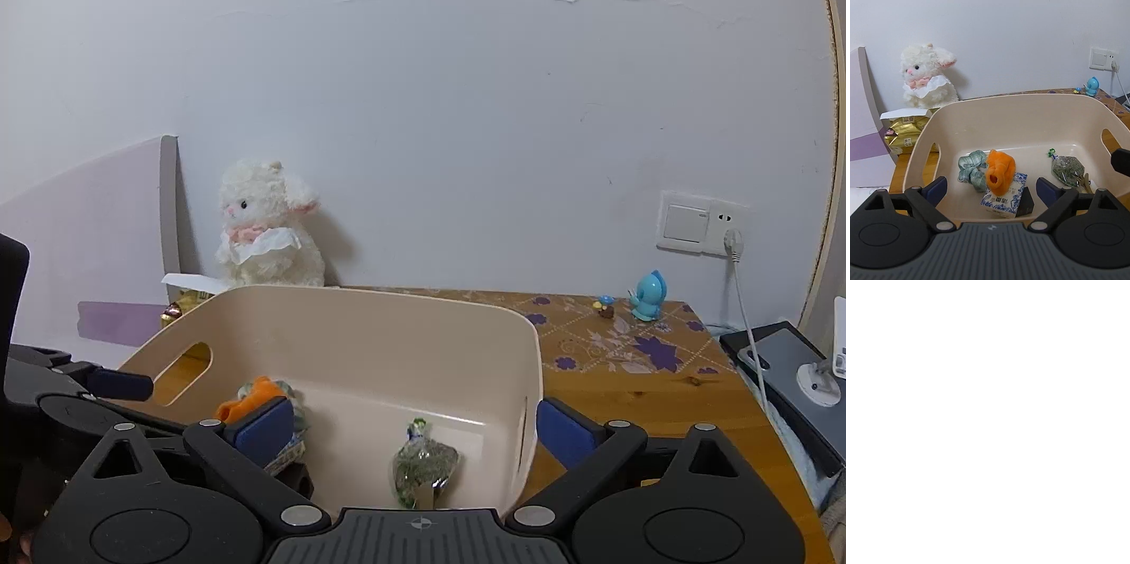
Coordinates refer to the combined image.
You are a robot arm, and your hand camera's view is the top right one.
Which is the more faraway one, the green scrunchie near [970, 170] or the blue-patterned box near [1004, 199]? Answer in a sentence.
Comparing the green scrunchie near [970, 170] with the blue-patterned box near [1004, 199], the object at greater depth is the green scrunchie.

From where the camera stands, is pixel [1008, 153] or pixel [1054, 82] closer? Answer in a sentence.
Depth-wise, of pixel [1008, 153] and pixel [1054, 82], the nearer is pixel [1008, 153].

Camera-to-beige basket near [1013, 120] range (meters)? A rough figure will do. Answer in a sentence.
In this image, the depth of the beige basket near [1013, 120] is roughly 0.30 m.

